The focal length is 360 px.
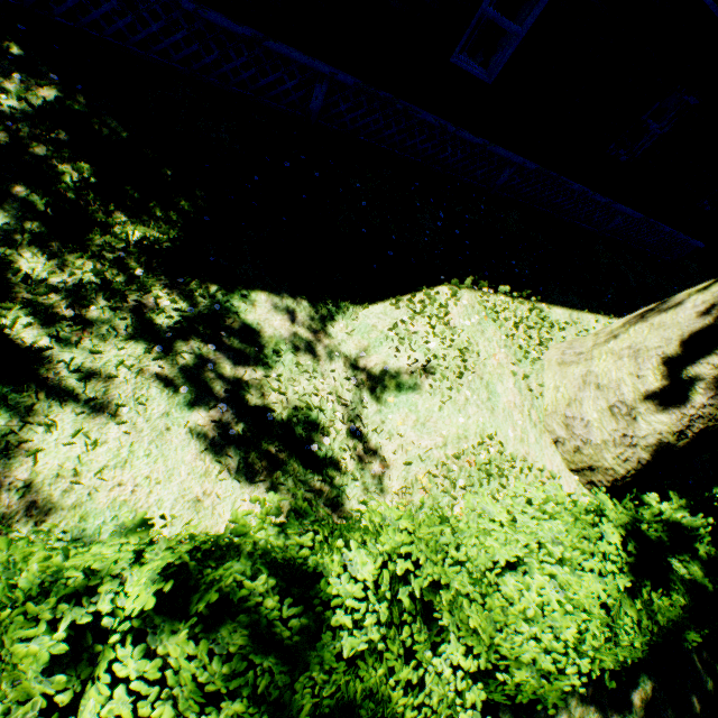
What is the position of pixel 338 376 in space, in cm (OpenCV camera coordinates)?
(-27, 23, 468)

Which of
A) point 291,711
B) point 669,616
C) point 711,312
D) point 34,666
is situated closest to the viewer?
point 34,666

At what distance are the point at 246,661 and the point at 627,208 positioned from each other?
13856 millimetres

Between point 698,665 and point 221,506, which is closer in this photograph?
point 221,506

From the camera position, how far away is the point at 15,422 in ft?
9.89

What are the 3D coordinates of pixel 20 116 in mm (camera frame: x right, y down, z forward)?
(-4089, -2936, 4340)

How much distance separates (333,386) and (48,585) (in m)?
3.27

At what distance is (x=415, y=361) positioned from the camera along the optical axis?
4688mm

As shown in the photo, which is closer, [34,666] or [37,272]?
[34,666]

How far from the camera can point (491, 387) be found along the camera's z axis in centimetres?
521

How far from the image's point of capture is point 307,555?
189 centimetres

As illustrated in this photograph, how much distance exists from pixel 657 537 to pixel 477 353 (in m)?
2.86

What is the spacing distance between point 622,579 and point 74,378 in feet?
16.5

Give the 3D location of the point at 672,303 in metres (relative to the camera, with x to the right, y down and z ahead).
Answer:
(4.31, -0.76, 4.94)

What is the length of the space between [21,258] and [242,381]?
2482mm

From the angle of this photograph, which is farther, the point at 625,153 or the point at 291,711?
the point at 625,153

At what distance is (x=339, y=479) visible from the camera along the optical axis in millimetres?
4004

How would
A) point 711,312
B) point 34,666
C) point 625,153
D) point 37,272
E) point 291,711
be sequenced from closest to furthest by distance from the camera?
point 34,666 < point 291,711 < point 37,272 < point 711,312 < point 625,153

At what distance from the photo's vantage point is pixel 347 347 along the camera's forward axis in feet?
16.3

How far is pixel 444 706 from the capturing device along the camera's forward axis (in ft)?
6.49

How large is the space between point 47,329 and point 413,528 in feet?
12.4

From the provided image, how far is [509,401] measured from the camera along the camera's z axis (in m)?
5.25

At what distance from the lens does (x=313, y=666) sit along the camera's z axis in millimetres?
1794
